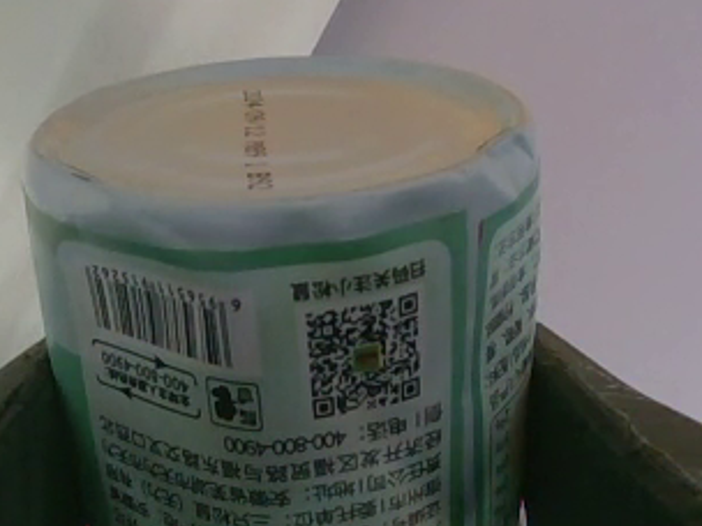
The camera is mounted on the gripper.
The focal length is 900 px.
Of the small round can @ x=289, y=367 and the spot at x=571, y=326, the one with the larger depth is the spot at x=571, y=326.
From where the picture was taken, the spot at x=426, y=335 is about 98 millimetres away.
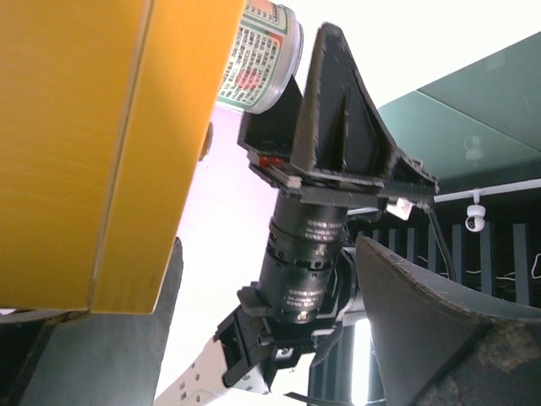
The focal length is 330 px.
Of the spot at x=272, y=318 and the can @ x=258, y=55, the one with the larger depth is the spot at x=272, y=318.
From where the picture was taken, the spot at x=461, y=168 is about 1503 millimetres away.
